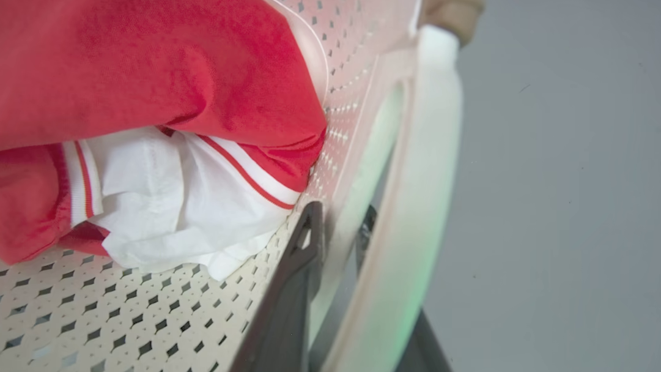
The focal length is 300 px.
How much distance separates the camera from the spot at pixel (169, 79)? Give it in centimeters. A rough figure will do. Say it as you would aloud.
Sixteen centimetres
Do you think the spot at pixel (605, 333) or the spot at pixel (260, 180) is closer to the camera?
The spot at pixel (260, 180)
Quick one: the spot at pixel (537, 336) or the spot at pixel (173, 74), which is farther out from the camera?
The spot at pixel (537, 336)
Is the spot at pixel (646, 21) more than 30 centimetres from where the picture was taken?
Yes
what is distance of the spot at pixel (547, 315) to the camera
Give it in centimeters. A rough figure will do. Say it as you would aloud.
Forty centimetres
